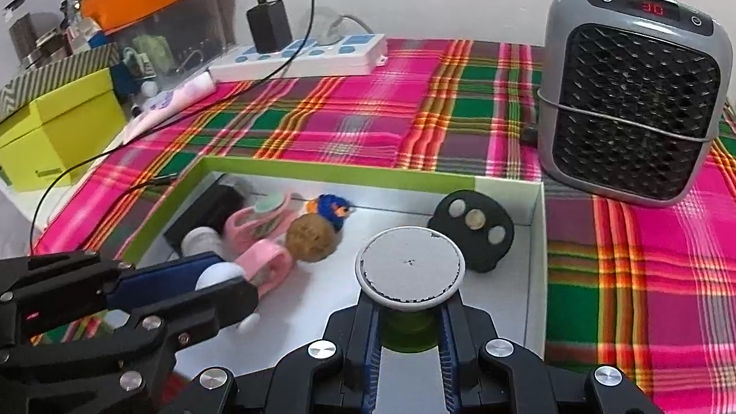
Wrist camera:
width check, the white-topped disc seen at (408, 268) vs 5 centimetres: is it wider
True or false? false
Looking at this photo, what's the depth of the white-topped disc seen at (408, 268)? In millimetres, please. 105 millimetres or so.
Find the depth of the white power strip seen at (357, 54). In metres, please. Estimated at 0.38 metres.
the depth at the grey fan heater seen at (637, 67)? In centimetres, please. 15 centimetres from the camera.
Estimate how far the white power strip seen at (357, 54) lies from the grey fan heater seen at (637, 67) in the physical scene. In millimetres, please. I get 299 millimetres.
